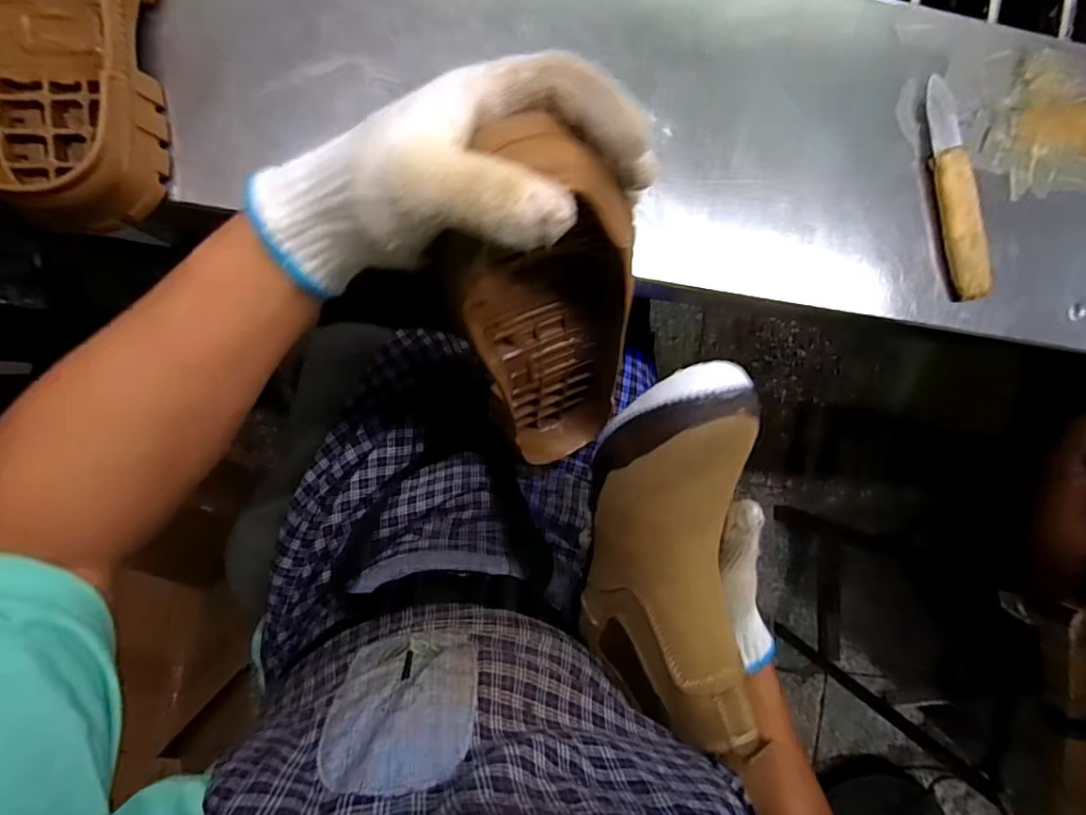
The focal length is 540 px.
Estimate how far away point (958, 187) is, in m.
0.396
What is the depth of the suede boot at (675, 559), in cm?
31.5
